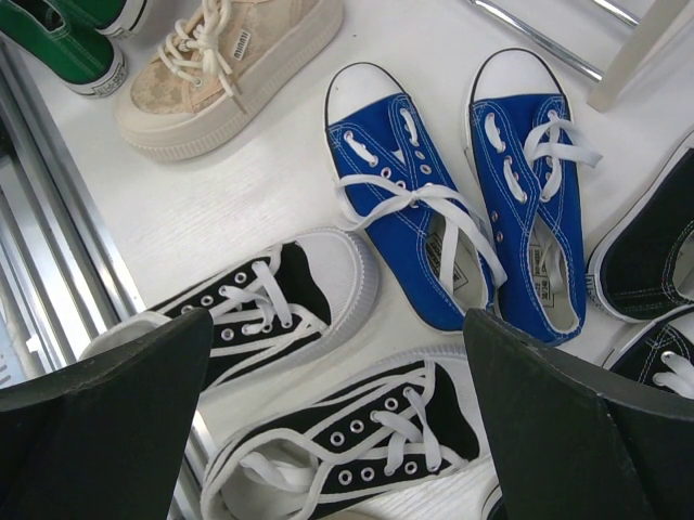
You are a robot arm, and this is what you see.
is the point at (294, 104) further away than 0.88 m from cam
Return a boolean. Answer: False
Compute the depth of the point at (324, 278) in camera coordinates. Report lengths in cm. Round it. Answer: 33 cm.
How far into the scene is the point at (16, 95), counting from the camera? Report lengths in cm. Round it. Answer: Looks like 47 cm.
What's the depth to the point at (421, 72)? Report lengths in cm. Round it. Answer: It's 40 cm away.
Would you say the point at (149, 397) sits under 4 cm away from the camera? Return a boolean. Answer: False
